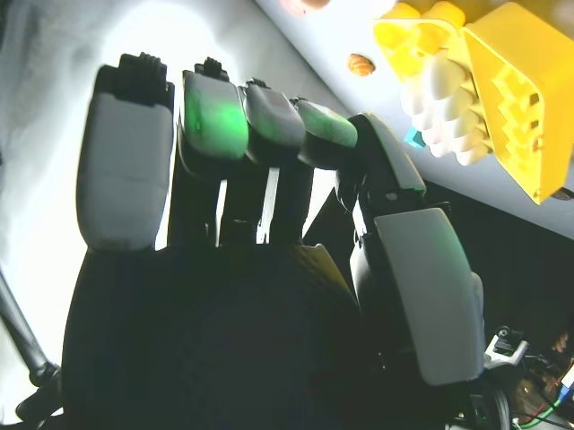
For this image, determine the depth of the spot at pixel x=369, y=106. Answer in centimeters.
I'd estimate 53.2 cm.
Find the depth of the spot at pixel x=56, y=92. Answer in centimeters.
Its depth is about 33.9 cm.
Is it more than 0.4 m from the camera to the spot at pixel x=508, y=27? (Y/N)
N
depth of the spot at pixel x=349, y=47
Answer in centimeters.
39.0 cm from the camera.
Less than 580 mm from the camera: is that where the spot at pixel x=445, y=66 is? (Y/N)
Y
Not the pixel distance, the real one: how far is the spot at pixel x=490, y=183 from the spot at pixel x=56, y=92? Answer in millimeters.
Roughly 732 mm in a straight line.
